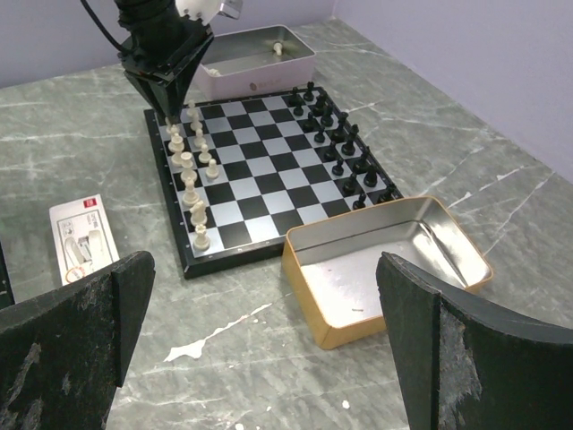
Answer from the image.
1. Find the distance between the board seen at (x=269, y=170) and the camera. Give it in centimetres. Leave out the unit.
49.7
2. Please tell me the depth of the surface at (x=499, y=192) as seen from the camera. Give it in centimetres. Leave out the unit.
54.4
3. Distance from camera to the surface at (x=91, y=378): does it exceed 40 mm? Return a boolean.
True
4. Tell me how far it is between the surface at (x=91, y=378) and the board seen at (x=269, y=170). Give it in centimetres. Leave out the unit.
41.0
